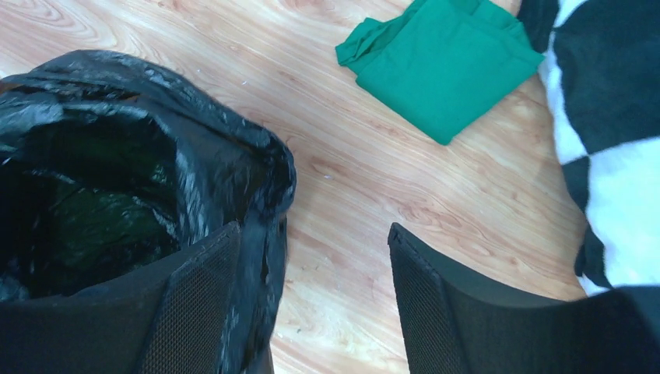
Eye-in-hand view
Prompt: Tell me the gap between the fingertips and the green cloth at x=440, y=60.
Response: 32 cm

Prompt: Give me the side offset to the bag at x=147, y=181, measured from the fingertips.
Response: left: 17 cm

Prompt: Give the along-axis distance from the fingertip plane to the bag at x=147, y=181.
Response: 13 cm

